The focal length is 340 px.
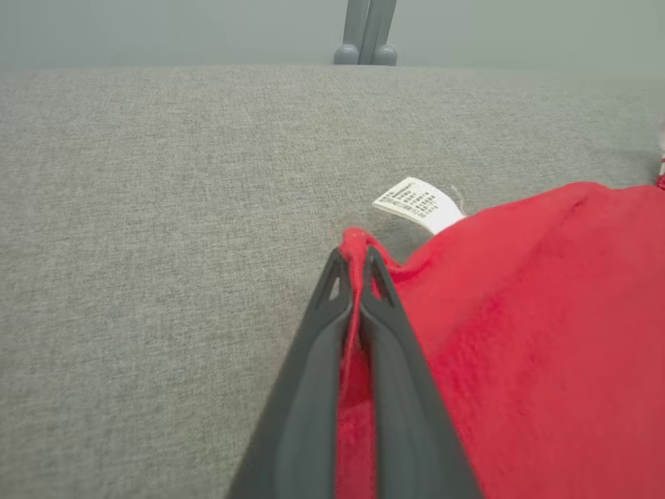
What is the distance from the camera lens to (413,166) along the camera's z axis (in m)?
0.189

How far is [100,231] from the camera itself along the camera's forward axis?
146mm

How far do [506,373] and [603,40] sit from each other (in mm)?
782

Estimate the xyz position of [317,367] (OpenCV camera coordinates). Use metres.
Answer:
(-0.003, 0.023, 0.067)

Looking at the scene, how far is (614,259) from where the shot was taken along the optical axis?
0.535 feet

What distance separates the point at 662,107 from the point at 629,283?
0.823 ft

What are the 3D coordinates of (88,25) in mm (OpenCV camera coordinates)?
(-317, -291, 422)

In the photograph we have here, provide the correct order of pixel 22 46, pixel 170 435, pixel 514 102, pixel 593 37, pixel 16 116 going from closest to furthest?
1. pixel 170 435
2. pixel 16 116
3. pixel 514 102
4. pixel 22 46
5. pixel 593 37

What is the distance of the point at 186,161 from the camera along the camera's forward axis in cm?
17.4

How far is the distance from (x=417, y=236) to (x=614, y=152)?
0.182 metres

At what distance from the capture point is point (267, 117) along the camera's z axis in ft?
0.663

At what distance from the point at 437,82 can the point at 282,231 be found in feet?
0.610

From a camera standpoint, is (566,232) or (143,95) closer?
(566,232)

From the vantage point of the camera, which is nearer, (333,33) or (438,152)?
(438,152)

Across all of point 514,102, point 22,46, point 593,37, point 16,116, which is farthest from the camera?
point 593,37

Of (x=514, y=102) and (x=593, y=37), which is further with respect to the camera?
(x=593, y=37)

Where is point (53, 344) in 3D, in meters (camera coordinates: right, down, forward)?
(-0.099, 0.034, 0.120)

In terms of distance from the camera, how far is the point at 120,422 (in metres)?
0.111

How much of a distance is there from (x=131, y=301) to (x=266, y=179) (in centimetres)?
8.2

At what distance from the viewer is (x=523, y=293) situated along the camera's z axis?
146mm

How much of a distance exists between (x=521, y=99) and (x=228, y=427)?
0.290 m

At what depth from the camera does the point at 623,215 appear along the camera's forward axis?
0.591ft

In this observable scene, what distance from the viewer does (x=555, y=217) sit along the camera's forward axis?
0.525ft
